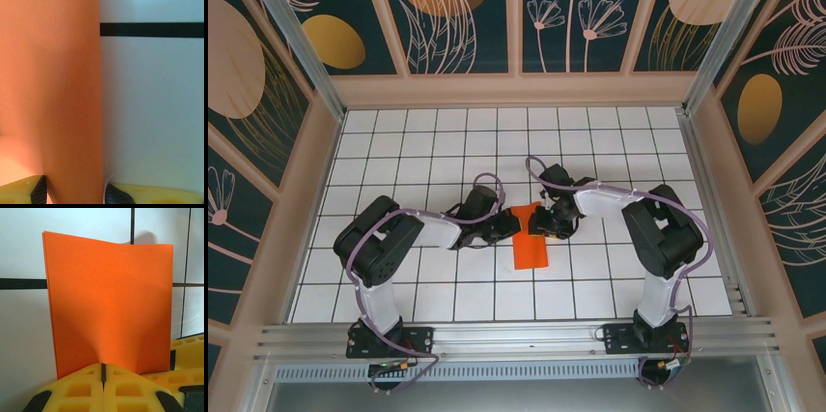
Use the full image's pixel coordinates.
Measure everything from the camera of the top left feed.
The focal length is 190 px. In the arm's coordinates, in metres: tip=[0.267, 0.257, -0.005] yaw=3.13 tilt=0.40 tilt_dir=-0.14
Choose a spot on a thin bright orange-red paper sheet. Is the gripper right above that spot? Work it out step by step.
Thin bright orange-red paper sheet: pixel (45, 92)
Where the gripper would land: (82, 183)
Offset right in the picture ≈ -0.012 m
Offset up in the picture ≈ 0.048 m
Picture right, in the arm's axes = (cos(yaw), sin(yaw)) = (cos(3.13), sin(3.13)) = (-1.000, 0.012)
Picture up, in the arm's axes = (-sin(yaw), cos(yaw)) = (-0.012, -1.000)
Move = offset right × picture right + offset up × picture up = -0.012 × (-1.000, 0.012) + 0.048 × (-0.012, -1.000) = (0.011, -0.048) m
Target = tip + move = (0.267, 0.257) + (0.011, -0.048) = (0.278, 0.209) m
Distance to move = √(0.011² + (-0.048)²) = 0.049 m
Lined up (within 0.02 m)? 0.049 ≥ 0.02, so no
